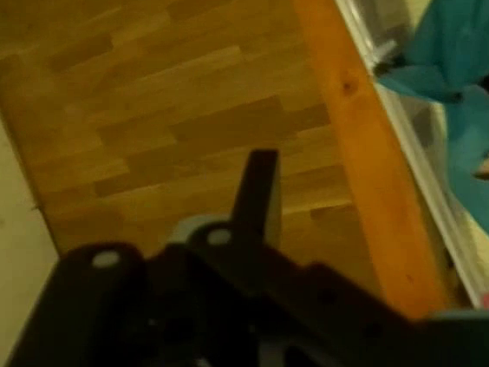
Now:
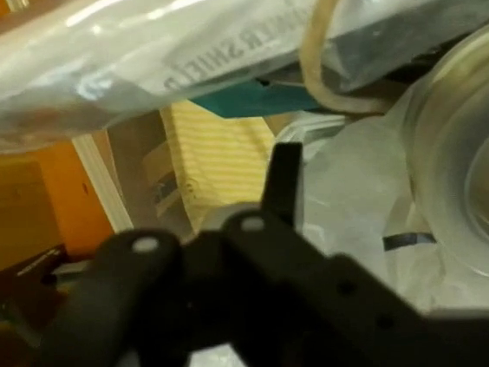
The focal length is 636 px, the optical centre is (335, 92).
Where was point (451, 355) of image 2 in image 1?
on the gripper
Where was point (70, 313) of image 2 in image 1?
on the gripper
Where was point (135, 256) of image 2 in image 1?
on the gripper
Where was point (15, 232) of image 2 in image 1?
hidden
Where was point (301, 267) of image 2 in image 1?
on the gripper
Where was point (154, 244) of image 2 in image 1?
on the gripper
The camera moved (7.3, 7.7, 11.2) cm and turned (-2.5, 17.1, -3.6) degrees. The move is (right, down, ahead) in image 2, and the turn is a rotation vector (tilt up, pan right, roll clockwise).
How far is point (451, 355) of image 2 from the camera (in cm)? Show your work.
Match in image 1: it moves with the camera, so can't triangulate
Depth ≈ 7.7 cm
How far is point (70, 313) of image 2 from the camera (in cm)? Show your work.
Match in image 1: it moves with the camera, so can't triangulate
Depth ≈ 9.4 cm
